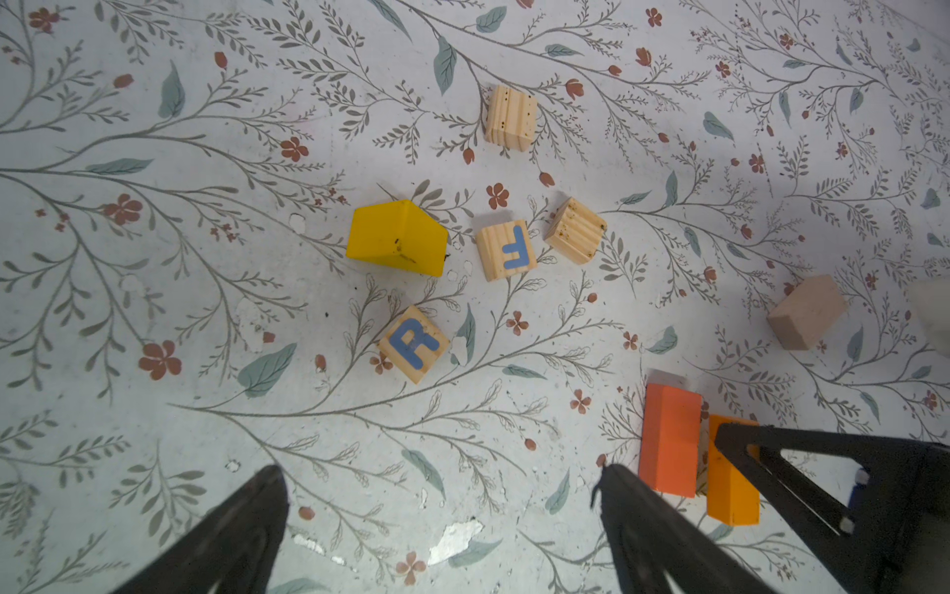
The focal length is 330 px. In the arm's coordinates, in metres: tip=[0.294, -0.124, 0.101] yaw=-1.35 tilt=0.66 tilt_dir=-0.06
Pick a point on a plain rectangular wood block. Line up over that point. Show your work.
Plain rectangular wood block: at (809, 310)
Spot straight below the gripper: (407, 419)
Offset right in the image ≈ 0.299 m
Offset up in the image ≈ 0.061 m
Image right, in the arm's axes = (cos(yaw), sin(yaw)) = (cos(-1.35), sin(-1.35)) = (0.219, -0.976)
Image up, in the arm's axes = (-sin(yaw), cos(yaw)) = (0.976, 0.219)
Move = offset right × image right + offset up × image up = 0.299 × (0.219, -0.976) + 0.061 × (0.976, 0.219) = (0.125, -0.278) m
Target = tip + move = (0.294, -0.124) + (0.125, -0.278) = (0.419, -0.402) m
Distance to move = √(0.125² + (-0.278)²) = 0.305 m
Lined up before the move (within 0.02 m)? 0.305 ≥ 0.02, so no
